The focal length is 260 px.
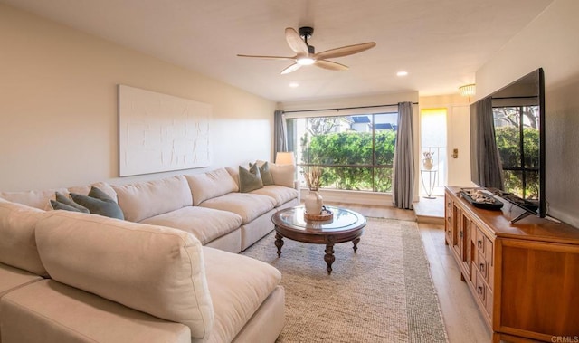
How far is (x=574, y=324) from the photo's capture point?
146 centimetres

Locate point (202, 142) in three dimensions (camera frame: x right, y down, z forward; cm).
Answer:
(-134, -44, 400)

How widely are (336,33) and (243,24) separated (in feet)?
2.89

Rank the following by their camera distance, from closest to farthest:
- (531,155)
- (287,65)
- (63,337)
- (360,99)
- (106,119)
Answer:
(63,337)
(531,155)
(106,119)
(287,65)
(360,99)

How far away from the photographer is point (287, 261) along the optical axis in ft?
9.44

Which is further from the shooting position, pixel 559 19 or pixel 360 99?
pixel 360 99

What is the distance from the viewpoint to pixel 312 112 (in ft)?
19.7

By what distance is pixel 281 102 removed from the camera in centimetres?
631

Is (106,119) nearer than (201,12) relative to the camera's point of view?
No

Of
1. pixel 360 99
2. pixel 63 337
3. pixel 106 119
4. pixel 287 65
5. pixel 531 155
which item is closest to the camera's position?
pixel 63 337

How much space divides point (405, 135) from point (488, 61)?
6.50 ft

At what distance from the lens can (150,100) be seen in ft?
10.3

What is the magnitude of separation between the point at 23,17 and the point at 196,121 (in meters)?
1.99

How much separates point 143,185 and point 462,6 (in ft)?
11.1

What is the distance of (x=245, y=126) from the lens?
5.16 metres

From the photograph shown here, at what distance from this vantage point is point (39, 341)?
99 cm

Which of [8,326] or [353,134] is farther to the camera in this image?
[353,134]

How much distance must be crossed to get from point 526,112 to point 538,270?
1.07 metres

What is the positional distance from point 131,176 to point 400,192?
462cm

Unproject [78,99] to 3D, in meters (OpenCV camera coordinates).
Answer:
(-2.01, -0.69, 2.48)

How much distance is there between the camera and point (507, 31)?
98.0 inches

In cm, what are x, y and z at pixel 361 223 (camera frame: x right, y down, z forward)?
(76, 55, 278)

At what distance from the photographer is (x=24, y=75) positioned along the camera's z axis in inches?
84.1
